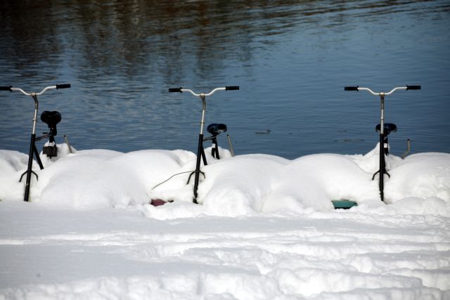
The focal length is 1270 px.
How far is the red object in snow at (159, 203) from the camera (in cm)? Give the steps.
Edges: (150, 203), (166, 202)
True span ~ 20.8 cm
Span in the image = sqrt((166 - 150)**2 + (203 - 202)**2) = 16 px
Depth = focal length * true span / span in the image = 1270 * 20.8 / 16 = 1651.0 cm
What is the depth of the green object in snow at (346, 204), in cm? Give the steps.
Edges: (332, 204), (357, 204)
True span ~ 31.0 cm
Span in the image = 357 - 332 = 25 px
Depth = focal length * true span / span in the image = 1270 * 31.0 / 25 = 1574.8 cm
